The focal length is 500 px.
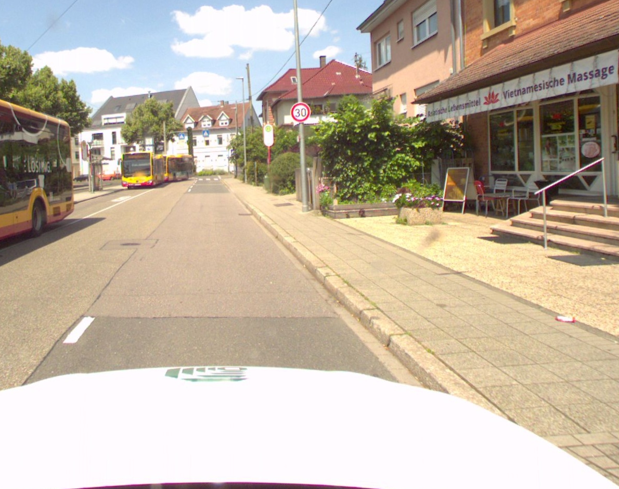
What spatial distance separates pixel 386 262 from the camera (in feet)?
26.0

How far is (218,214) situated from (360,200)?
541 cm

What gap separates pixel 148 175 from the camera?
38.1 metres

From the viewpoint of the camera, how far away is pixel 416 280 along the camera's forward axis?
6.81 m

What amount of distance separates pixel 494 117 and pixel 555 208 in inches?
243

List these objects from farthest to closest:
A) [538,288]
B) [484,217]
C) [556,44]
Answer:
[484,217] > [556,44] > [538,288]

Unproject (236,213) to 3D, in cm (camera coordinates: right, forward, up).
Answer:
(-273, 1836, 112)

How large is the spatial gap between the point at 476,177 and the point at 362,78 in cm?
3622

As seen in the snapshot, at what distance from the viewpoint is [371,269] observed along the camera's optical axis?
7.59m

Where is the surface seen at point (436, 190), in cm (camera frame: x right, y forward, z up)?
(335, 1500, 155)

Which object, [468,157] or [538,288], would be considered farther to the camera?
[468,157]

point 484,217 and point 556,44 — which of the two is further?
point 484,217

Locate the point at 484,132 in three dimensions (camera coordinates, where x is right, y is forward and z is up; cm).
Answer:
(460, 1487, 307)

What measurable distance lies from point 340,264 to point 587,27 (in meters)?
5.99

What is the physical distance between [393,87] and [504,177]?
27.3 feet

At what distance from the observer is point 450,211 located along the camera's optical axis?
14428 mm

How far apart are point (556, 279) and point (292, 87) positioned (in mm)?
46210

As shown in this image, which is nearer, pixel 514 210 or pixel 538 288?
pixel 538 288

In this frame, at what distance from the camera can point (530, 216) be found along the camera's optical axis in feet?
34.3

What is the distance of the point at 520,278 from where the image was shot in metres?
6.88

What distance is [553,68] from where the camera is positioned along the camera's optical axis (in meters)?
9.62

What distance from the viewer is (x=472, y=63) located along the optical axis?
13.8 m

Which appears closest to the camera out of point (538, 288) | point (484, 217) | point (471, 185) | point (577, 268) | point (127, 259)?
point (538, 288)
